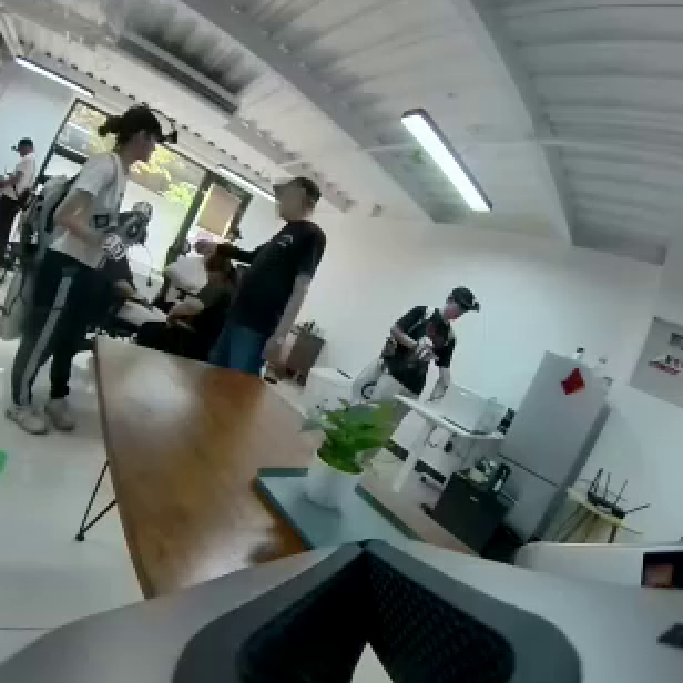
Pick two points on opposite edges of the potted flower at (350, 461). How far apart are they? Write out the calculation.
True size ≈ 17.3 cm
Opposite edges: (350, 404), (350, 497)
Apparent size = 497 − 404 = 93 px
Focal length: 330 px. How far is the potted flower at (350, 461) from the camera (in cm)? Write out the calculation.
Depth = focal length × true size ÷ apparent size = 330 × 17.3 ÷ 93 = 61.4 cm
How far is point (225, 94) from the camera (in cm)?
282.6
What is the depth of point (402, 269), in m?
4.511
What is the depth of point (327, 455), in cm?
58.7
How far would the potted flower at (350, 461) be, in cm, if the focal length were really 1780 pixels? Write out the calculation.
Depth = focal length × true size ÷ apparent size = 1780 × 17.3 ÷ 93 = 331.1 cm
